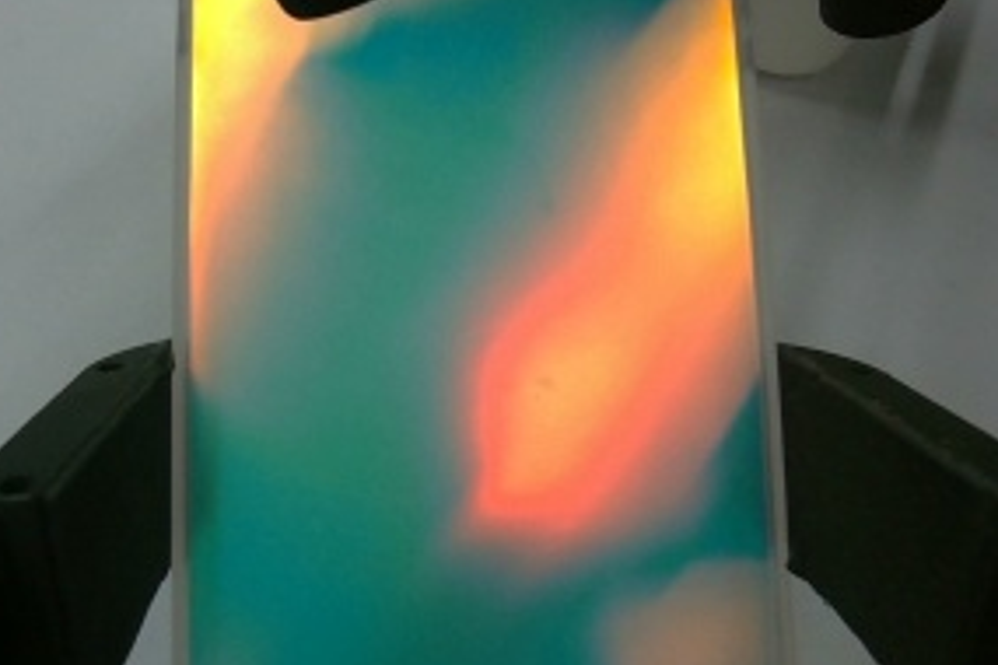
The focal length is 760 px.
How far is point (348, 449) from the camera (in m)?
0.079
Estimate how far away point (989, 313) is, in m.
0.208
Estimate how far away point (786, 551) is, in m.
0.083
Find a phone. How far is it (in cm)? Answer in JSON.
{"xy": [477, 575], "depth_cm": 7.8}
